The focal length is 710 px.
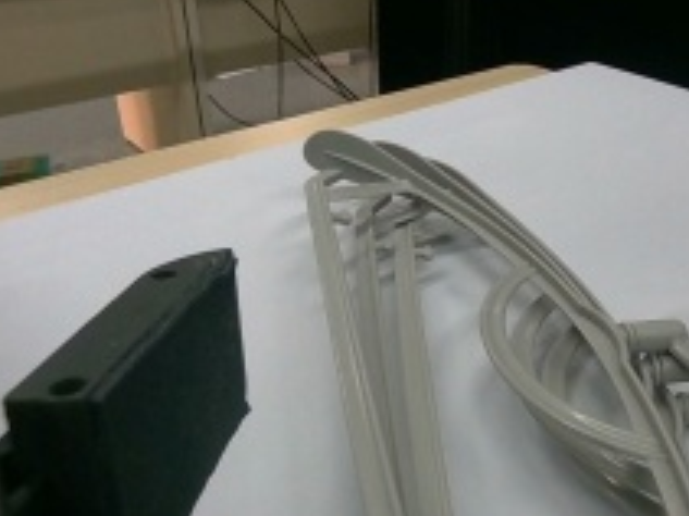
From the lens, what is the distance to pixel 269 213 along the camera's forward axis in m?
0.431

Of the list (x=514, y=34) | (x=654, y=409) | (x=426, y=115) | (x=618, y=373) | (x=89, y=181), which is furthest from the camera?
(x=514, y=34)

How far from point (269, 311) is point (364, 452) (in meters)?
0.105

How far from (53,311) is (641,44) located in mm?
1077

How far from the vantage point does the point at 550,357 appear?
0.958 feet

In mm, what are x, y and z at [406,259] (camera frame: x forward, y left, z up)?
(355, -32, -1)

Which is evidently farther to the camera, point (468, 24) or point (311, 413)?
point (468, 24)

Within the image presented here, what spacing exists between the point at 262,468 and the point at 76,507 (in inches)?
7.64

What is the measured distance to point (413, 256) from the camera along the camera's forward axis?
362 millimetres

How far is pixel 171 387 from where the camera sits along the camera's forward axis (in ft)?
0.270

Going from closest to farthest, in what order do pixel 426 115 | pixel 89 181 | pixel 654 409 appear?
1. pixel 654 409
2. pixel 89 181
3. pixel 426 115

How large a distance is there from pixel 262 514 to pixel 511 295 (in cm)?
14.5

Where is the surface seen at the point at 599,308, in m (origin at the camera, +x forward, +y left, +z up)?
(0.308, -0.116, -0.023)

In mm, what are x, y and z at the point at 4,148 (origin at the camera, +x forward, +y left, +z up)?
(2209, 972, 322)

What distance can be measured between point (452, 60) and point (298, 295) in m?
1.316

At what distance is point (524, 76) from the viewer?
70.8 centimetres

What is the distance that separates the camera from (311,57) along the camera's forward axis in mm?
1907

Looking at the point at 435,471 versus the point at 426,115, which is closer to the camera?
the point at 435,471

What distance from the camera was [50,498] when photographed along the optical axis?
7.2cm

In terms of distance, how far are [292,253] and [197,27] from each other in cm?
148.1

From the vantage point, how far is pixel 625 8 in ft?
3.741

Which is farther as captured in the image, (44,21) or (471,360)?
(44,21)

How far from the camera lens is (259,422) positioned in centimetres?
28.0
